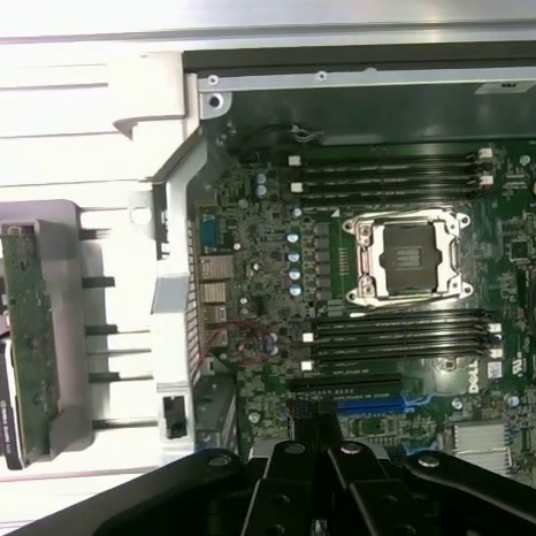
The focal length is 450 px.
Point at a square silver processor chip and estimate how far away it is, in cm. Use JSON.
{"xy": [407, 262], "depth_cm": 36.0}
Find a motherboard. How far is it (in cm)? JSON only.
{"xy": [361, 272], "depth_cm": 35.8}
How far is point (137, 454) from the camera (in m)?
0.379
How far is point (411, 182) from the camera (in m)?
0.358
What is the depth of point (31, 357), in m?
0.314
